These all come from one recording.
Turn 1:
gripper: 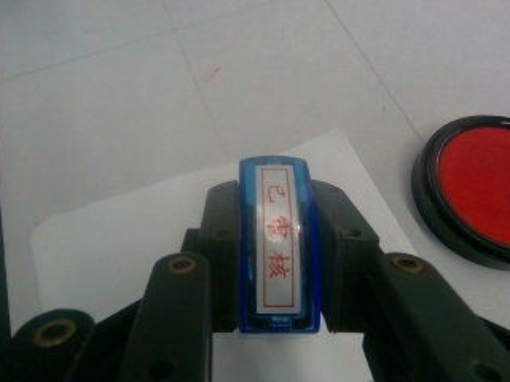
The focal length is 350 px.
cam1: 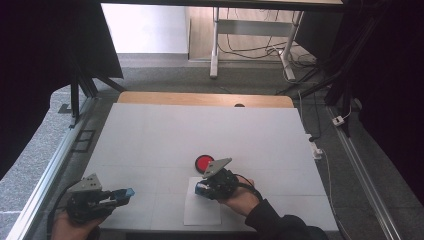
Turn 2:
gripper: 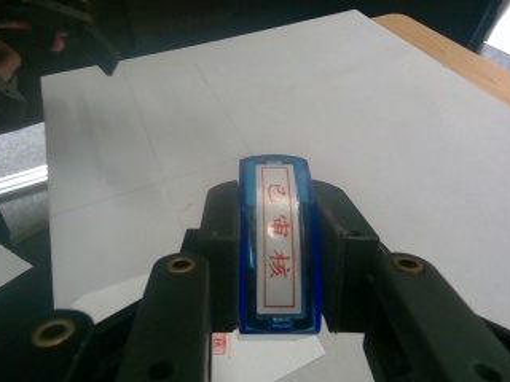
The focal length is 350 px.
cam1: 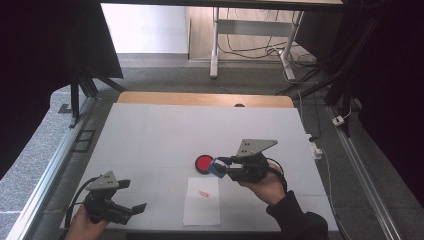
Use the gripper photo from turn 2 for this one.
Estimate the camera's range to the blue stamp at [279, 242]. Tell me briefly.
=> Estimated at 8.8 centimetres.
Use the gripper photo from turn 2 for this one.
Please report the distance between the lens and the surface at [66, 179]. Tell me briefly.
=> The depth is 33.5 centimetres.
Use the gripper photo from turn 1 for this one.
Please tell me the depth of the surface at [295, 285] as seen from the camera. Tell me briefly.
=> Roughly 8.5 centimetres from the viewpoint.
